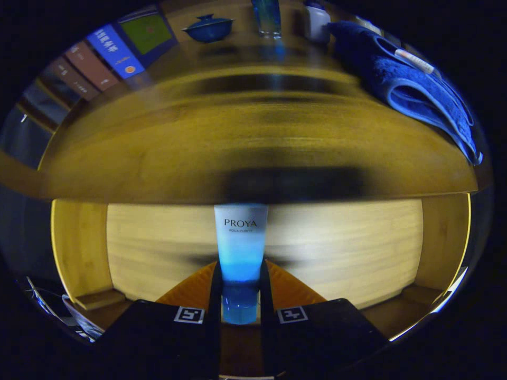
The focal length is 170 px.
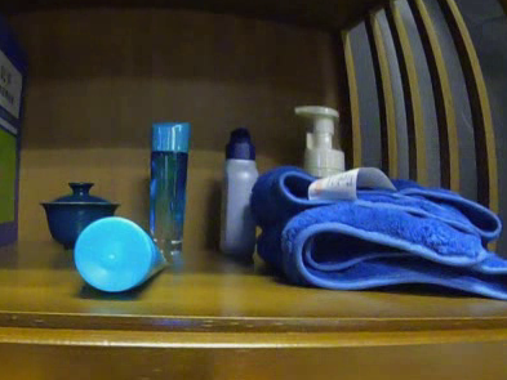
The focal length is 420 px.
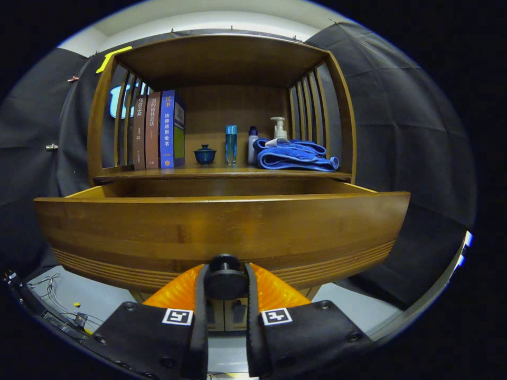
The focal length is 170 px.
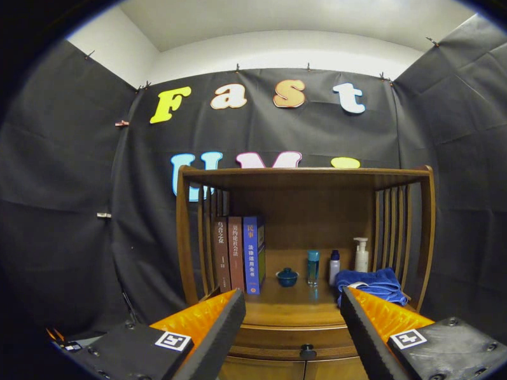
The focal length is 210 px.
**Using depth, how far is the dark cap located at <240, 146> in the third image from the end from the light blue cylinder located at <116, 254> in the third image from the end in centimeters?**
About 27.3 cm

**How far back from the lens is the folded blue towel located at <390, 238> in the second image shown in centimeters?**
About 22.2 cm

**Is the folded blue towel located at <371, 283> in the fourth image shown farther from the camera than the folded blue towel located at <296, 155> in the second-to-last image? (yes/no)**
Yes

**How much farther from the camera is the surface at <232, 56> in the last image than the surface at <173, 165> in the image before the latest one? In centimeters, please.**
103.0 cm

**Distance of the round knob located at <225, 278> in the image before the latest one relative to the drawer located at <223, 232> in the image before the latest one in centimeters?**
About 4.5 cm

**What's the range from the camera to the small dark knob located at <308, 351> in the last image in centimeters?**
About 31.9 cm

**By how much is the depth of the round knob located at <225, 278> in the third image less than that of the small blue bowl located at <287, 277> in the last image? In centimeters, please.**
48.4 cm

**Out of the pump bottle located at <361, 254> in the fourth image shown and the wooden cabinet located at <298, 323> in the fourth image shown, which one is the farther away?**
The pump bottle

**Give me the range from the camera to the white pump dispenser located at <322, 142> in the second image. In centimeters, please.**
About 45.2 cm

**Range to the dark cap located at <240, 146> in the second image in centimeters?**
About 41.8 cm

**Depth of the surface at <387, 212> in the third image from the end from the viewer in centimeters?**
About 23.3 cm

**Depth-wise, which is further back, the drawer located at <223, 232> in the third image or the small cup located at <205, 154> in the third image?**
The small cup

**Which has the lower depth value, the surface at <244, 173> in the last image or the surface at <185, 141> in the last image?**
The surface at <244, 173> in the last image

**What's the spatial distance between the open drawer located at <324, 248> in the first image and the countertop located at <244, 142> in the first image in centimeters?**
About 13.8 cm

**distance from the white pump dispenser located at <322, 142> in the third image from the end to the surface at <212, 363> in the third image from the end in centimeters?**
About 36.3 cm

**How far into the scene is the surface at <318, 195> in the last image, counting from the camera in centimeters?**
About 70.6 cm

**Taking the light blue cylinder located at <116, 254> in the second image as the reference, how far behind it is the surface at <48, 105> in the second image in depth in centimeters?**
About 29.2 cm

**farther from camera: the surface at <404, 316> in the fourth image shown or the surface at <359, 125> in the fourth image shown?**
The surface at <359, 125> in the fourth image shown

